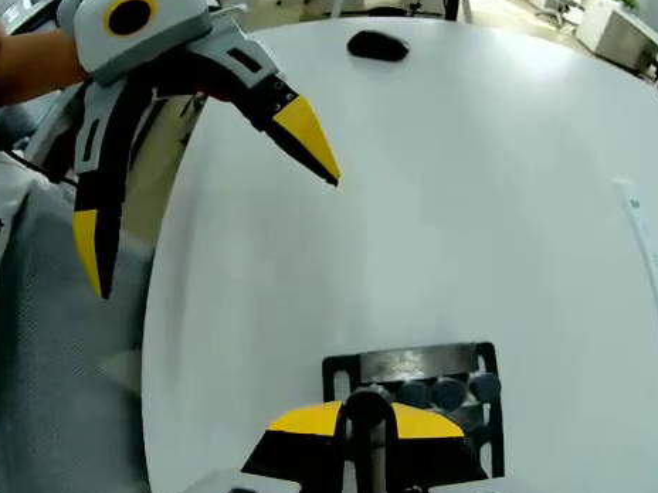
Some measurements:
Question: what depth is the grey stopper at <365, 401> at
Report lengths in centimeters.
Answer: About 11.4 centimeters.

Question: what depth is pixel <613, 276> at
Report lengths in centimeters.
Answer: About 21.4 centimeters.

Question: what depth is pixel <463, 388> at
Report lengths in centimeters.
Answer: About 14.5 centimeters.

Question: what depth is pixel <424, 330> at
Report lengths in centimeters.
Answer: About 22.3 centimeters.

Question: what depth is pixel <572, 473> at
Report lengths in centimeters.
Answer: About 14.1 centimeters.

Question: what depth is pixel <212, 459> at
Report lengths in centimeters.
Answer: About 19.4 centimeters.

Question: does pixel <464, 163> sit further than 20 centimeters away from the lens
Write 1 for yes and 0 for no.
Answer: 1

